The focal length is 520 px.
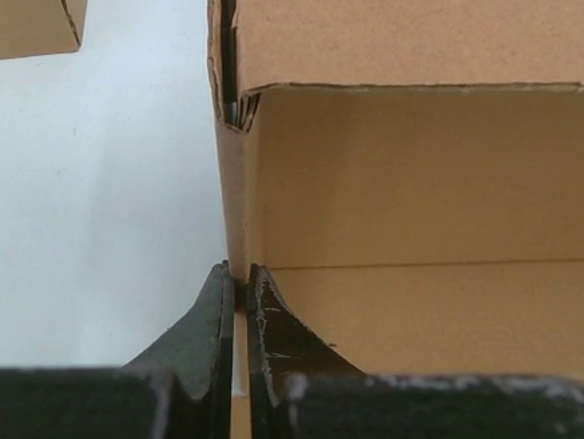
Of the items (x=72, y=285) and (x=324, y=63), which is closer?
(x=324, y=63)

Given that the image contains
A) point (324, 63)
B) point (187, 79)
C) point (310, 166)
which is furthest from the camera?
point (187, 79)

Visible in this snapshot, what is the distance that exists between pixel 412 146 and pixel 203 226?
0.405 feet

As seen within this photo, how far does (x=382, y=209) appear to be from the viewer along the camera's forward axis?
0.734 feet

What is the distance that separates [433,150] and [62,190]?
0.195 meters

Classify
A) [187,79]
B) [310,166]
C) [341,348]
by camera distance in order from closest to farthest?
[310,166], [341,348], [187,79]

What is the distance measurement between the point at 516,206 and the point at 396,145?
0.071m

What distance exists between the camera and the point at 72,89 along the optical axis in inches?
12.13

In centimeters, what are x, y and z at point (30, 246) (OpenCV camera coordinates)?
(-13.6, 1.4, 25.9)

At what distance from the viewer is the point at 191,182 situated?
0.283 metres

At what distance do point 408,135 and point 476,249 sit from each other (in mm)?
96

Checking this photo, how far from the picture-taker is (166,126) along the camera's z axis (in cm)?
29.9

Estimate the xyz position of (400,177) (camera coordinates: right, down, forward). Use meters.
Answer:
(0.041, -0.016, 0.206)

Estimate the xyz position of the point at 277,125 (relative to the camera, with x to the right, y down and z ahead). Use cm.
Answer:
(-0.5, -3.1, 17.4)

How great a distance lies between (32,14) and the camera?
290 mm

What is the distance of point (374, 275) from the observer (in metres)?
0.261

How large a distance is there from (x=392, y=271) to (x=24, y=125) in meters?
0.224

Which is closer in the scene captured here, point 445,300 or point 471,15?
point 471,15

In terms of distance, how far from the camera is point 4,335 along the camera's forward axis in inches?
9.35

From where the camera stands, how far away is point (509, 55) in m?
0.094

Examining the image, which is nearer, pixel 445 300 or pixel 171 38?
pixel 445 300

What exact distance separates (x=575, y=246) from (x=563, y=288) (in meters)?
0.021

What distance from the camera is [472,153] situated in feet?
0.639
